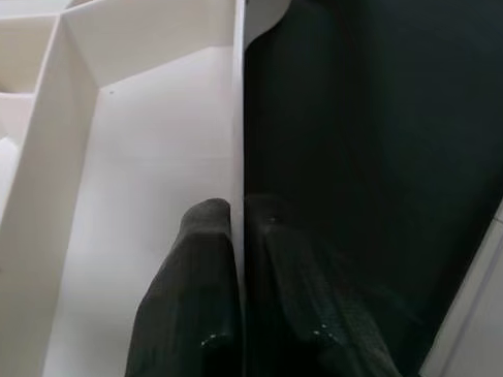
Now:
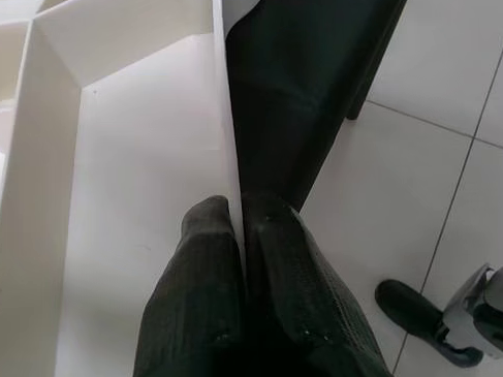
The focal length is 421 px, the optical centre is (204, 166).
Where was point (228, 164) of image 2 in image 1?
on the gripper
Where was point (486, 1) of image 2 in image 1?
out of view
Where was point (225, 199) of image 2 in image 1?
on the gripper
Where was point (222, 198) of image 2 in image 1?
on the gripper
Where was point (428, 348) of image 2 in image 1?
out of view
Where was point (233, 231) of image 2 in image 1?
on the gripper
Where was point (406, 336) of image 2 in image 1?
out of view
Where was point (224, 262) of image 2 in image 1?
on the gripper
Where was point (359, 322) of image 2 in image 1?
on the gripper
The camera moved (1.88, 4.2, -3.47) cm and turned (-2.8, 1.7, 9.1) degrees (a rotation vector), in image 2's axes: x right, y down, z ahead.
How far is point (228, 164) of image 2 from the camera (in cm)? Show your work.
Same point in image 1: it moves with the camera, so can't triangulate
Depth by eye: about 9.7 cm
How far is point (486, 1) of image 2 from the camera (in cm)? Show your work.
Same point in image 1: out of view, so can't triangulate
Depth by eye: about 88.5 cm
